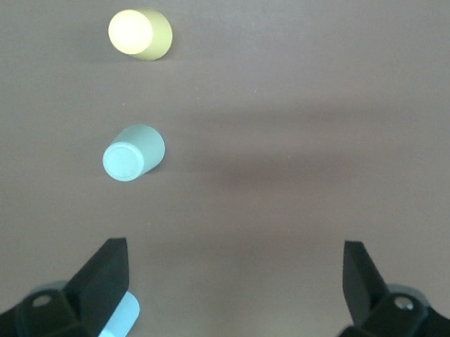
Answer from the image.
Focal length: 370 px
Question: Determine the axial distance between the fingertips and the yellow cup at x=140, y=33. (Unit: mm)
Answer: 319 millimeters forward.

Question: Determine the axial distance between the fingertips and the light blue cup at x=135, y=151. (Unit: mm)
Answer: 328 millimeters forward.

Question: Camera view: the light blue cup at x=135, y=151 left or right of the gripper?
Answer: Going by the photo, left.

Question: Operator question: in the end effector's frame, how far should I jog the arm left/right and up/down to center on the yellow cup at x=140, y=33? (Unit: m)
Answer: You'd move 0.143 meters to the left and 0.129 meters up.

